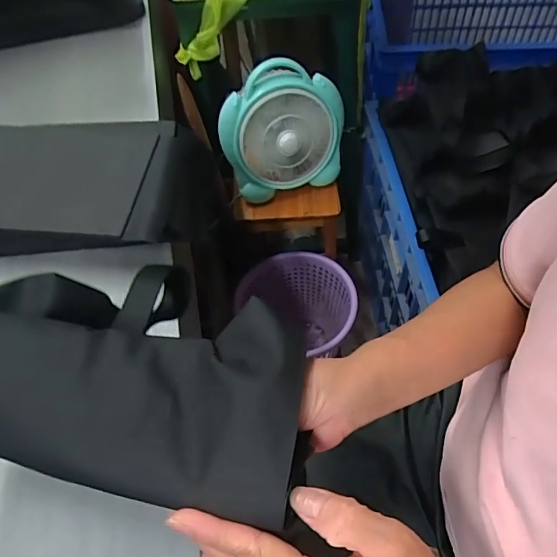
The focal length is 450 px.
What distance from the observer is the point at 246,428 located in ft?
0.792

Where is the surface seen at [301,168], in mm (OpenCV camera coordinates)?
(53, -223, 978)

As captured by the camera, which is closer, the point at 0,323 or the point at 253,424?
the point at 253,424

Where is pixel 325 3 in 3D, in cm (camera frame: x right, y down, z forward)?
(8.7, -46.7, 83.6)

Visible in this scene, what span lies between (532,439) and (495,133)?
0.713m

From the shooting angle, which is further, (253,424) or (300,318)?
(300,318)

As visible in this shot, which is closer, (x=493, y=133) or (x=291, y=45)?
(x=493, y=133)

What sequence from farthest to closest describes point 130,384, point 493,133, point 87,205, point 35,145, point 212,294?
point 212,294
point 493,133
point 35,145
point 87,205
point 130,384

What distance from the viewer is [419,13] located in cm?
159.9

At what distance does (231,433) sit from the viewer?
241mm

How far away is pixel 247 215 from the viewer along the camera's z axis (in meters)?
0.973

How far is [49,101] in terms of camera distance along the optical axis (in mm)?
664

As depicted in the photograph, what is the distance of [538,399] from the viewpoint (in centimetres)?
26.1

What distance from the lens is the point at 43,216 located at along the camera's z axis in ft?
1.629

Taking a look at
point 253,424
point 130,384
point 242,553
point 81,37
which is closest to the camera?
point 242,553

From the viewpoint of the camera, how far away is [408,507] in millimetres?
431

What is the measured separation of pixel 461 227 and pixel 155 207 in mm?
514

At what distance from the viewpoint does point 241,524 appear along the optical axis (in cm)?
22.0

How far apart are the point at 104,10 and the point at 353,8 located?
471 millimetres

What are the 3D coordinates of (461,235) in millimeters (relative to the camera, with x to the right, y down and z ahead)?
(317, -71, 759)

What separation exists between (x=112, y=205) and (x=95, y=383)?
10.10 inches

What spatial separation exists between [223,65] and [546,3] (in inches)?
43.93

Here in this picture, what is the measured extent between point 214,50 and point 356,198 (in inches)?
32.96
